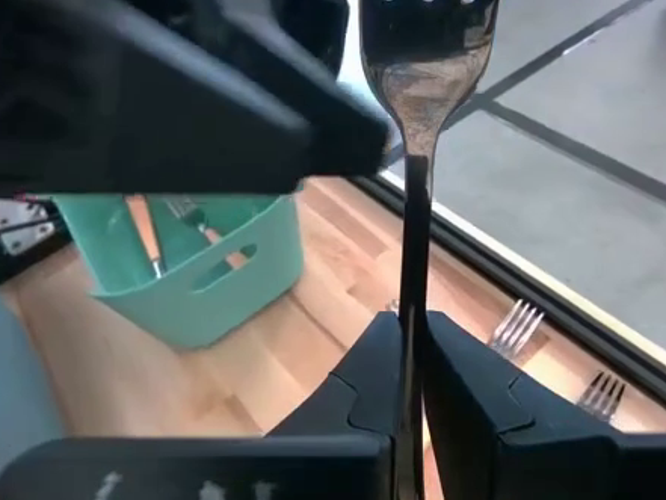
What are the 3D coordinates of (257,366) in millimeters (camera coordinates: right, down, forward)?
(-64, 101, 433)

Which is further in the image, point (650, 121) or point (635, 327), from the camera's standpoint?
point (650, 121)

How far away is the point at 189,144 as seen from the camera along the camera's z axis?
84mm

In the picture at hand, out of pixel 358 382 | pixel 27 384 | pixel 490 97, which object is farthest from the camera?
pixel 490 97

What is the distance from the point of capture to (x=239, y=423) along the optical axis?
15.83 inches

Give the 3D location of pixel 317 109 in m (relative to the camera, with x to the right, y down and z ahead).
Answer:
(-0.003, -0.029, 0.103)

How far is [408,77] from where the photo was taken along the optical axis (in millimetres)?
92

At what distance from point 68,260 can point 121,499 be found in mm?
607

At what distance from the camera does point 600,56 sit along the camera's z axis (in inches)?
80.38

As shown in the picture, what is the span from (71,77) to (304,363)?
1.182 feet

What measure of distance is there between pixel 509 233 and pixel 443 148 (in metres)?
0.49

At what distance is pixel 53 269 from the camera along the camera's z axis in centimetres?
57.1

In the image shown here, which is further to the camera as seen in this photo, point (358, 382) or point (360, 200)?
point (360, 200)

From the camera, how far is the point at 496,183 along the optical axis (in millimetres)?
1674

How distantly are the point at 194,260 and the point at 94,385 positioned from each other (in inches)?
7.29

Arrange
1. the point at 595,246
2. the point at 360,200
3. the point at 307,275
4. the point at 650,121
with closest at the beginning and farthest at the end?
the point at 307,275
the point at 360,200
the point at 595,246
the point at 650,121

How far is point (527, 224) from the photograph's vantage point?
153.0cm

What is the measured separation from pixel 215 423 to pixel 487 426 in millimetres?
381

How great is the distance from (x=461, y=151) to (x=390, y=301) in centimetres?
149.6

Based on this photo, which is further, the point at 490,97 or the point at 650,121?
the point at 490,97

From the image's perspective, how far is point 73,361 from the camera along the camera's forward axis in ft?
1.57

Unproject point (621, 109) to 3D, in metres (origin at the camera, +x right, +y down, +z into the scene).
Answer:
(1.105, -0.539, 1.800)

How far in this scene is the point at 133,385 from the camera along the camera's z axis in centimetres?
44.8
